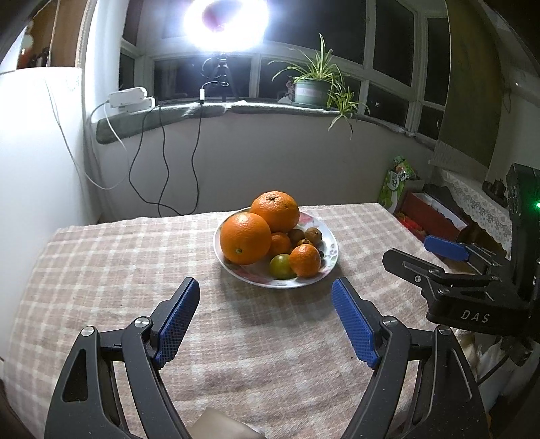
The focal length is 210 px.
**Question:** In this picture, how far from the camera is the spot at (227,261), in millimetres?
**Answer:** around 248 mm

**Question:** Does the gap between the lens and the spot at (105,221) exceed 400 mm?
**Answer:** yep

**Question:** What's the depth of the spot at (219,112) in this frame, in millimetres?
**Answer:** around 512 mm

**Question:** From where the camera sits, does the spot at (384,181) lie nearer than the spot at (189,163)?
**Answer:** nope

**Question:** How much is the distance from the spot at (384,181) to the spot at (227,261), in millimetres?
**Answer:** around 869 mm

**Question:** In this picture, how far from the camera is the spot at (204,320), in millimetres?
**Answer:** around 208 mm

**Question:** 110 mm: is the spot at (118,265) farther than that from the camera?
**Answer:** yep

